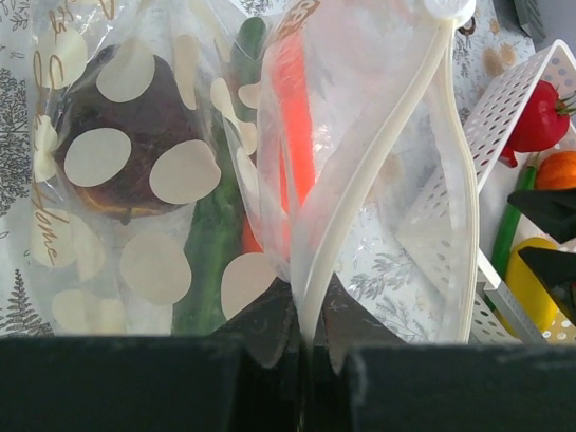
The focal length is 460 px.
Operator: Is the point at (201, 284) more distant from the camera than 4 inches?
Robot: yes
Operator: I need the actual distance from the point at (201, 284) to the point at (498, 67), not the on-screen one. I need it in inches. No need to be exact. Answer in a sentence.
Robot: The actual distance between the point at (201, 284) and the point at (498, 67) is close to 19 inches.
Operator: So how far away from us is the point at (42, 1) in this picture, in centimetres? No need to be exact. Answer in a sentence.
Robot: The camera sees the point at (42, 1) at a depth of 28 centimetres.
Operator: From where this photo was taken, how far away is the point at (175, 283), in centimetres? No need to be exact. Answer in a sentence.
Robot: Relative to the camera, the point at (175, 283) sits at a depth of 25 centimetres.
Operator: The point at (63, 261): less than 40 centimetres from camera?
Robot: yes
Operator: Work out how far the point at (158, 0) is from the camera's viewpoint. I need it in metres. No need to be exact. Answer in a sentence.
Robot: The point at (158, 0) lies at roughly 0.30 metres from the camera.
